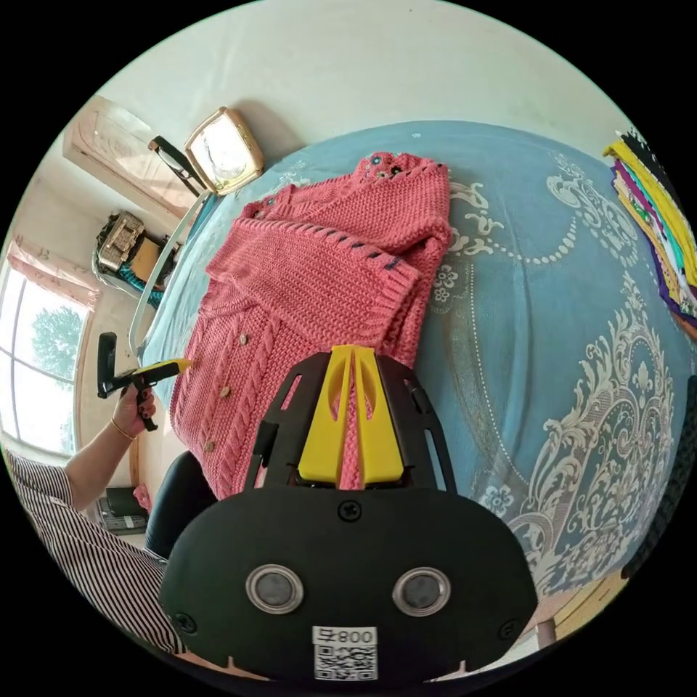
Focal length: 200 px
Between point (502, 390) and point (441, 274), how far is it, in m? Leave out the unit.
0.153
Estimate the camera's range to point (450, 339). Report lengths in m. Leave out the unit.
0.206
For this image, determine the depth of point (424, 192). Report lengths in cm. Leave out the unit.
23.4
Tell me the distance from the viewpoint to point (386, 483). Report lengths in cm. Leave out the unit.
5.9
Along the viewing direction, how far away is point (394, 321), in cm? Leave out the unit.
21.0
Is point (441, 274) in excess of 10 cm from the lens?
Yep.
